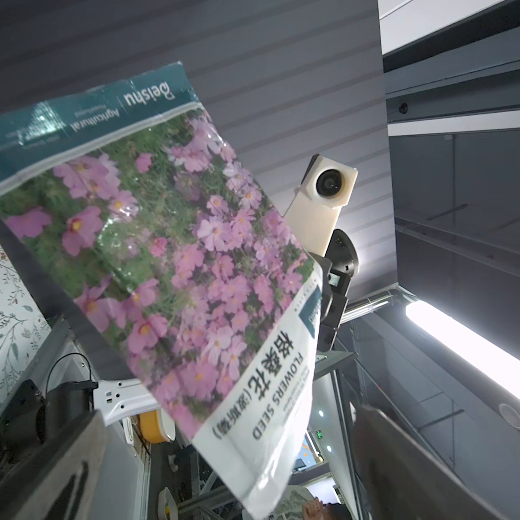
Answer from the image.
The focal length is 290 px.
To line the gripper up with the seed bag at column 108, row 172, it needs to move 4.6 centimetres left.
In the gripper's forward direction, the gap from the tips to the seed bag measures 5.5 centimetres.
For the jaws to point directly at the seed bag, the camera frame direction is up.
